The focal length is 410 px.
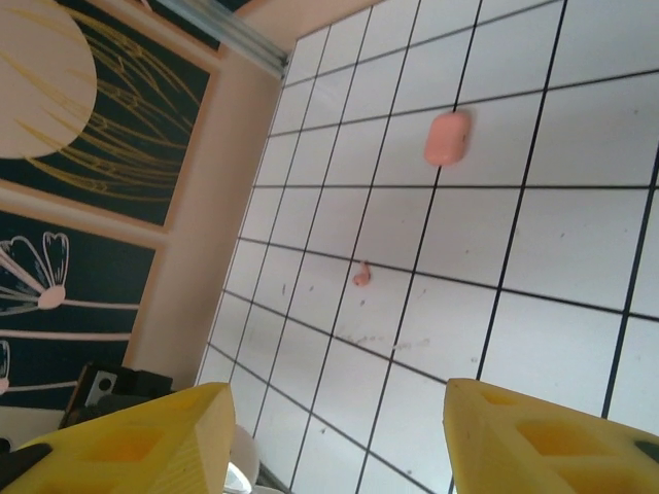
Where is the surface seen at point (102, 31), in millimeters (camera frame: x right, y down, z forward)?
(-367, -356, 652)

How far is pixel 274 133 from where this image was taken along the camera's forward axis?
75.9cm

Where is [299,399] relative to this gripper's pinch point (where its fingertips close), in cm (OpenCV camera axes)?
(-4.2, 16.1, 44.1)

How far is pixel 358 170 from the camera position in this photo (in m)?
0.56

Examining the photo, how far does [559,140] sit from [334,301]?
310 mm

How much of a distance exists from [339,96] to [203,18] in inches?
12.78

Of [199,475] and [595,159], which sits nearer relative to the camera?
[199,475]

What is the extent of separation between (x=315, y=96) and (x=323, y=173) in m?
0.16

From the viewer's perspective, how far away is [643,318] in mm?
295

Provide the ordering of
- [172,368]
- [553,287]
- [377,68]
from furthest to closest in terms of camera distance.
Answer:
[172,368] > [377,68] > [553,287]

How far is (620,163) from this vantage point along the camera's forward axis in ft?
1.08

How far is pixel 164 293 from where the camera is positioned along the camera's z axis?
0.75 metres

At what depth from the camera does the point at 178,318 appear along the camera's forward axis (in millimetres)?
774

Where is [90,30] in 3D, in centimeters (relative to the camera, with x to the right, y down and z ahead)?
(-38.1, -35.2, 64.1)

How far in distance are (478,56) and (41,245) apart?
0.68 metres

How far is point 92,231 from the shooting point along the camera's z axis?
0.67 meters

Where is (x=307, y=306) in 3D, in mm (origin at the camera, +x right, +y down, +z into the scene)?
(-30, 77, 569)

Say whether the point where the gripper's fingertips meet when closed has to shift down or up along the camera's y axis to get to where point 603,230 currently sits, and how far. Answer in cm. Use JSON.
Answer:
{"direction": "up", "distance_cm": 5.2}

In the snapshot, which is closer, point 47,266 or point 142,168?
point 47,266

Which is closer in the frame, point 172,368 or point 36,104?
point 36,104

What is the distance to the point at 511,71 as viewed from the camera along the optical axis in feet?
1.40

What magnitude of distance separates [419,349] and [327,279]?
173 millimetres

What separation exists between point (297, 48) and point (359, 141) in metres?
0.33

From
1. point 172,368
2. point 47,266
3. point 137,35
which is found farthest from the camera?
point 172,368

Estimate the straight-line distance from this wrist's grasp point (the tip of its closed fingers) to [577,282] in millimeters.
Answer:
313

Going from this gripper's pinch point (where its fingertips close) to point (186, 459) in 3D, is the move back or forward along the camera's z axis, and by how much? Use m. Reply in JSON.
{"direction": "back", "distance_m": 0.026}

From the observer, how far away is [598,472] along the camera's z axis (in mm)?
57
